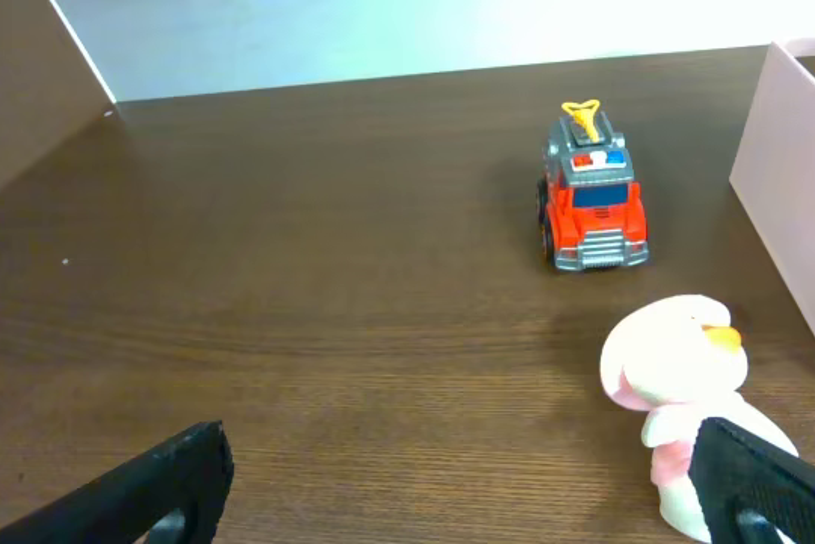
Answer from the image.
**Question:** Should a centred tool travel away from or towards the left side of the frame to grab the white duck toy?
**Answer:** away from

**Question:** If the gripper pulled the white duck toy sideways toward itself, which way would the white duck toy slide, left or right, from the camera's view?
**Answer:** left

